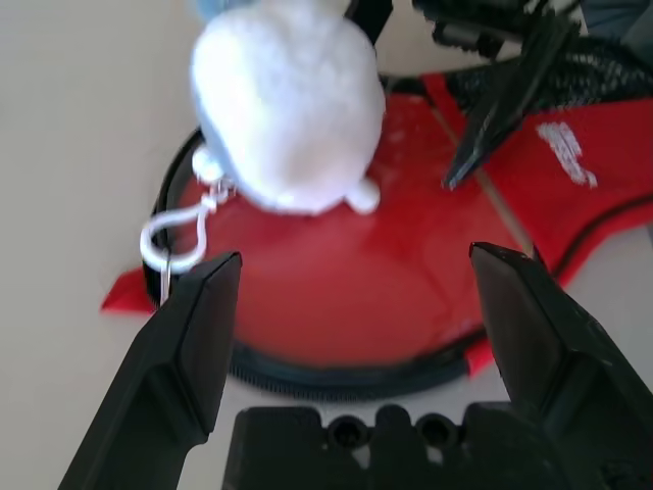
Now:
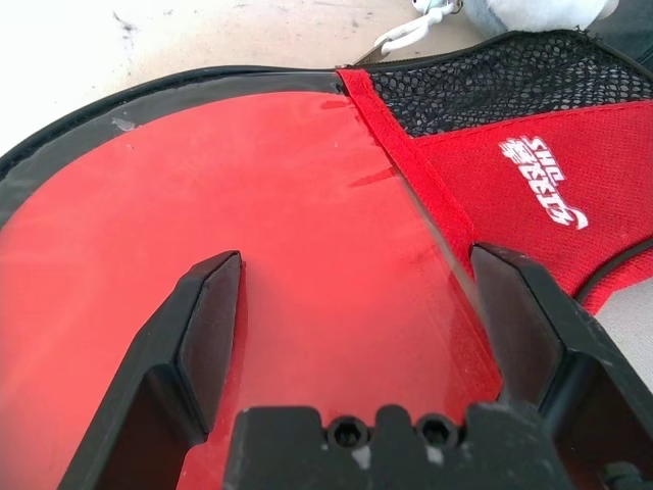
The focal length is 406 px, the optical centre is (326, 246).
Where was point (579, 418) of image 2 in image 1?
on the gripper
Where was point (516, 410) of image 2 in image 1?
on the gripper
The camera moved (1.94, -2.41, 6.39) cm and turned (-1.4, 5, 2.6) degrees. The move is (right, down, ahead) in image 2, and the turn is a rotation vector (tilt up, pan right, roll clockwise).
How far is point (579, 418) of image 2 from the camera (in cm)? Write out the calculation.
Same point in image 1: it moves with the camera, so can't triangulate
Depth by eye ≈ 7.8 cm
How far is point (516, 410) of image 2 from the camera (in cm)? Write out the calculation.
Same point in image 1: it moves with the camera, so can't triangulate
Depth by eye ≈ 6.2 cm
